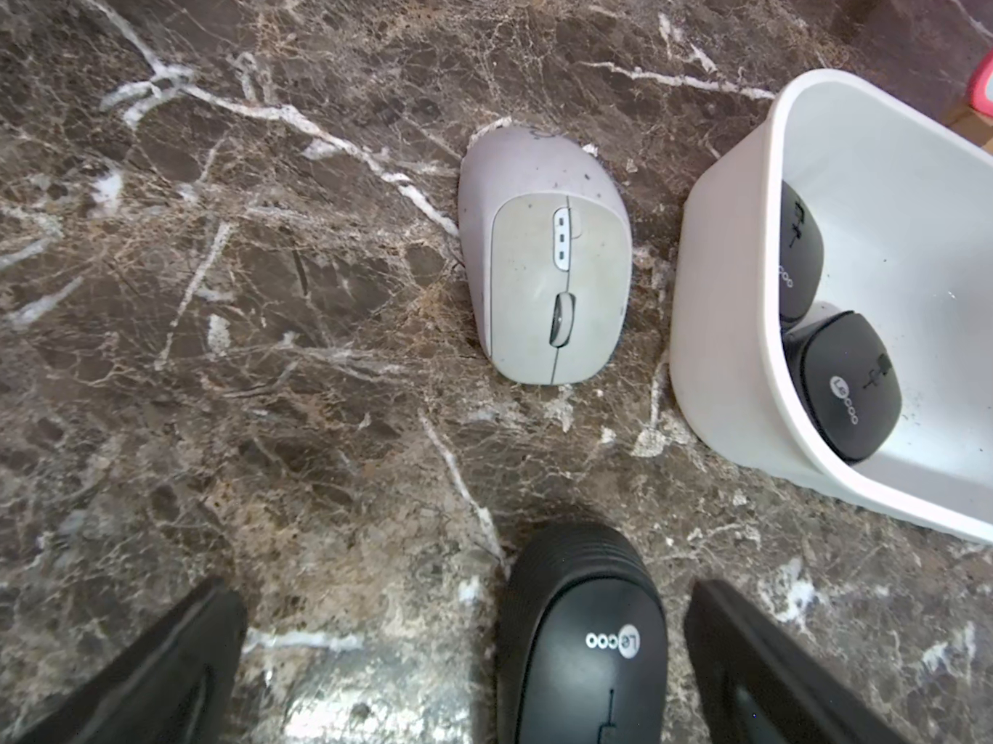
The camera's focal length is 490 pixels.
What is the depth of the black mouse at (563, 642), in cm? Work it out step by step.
Physical size ≈ 5.8 cm
Opposite edges: (496, 642), (667, 642)
Size in the image = 667 − 496 = 171 px
Depth = focal length × physical size ÷ size in the image = 490 × 5.8 ÷ 171 = 16.6 cm
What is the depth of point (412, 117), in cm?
21.3
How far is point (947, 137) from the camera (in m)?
0.219
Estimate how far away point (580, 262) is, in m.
0.179
